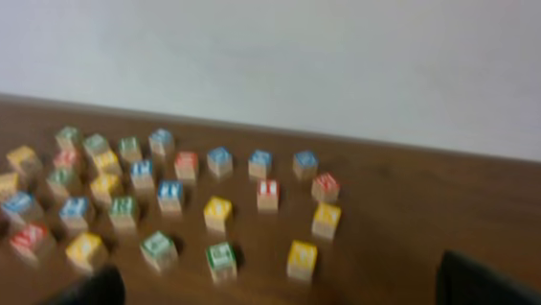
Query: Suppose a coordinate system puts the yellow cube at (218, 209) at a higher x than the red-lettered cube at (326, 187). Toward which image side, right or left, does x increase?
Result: Left.
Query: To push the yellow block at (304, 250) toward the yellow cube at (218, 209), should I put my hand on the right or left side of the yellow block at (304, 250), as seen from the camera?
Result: Right.
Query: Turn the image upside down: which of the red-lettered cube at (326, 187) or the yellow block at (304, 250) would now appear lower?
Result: The red-lettered cube.
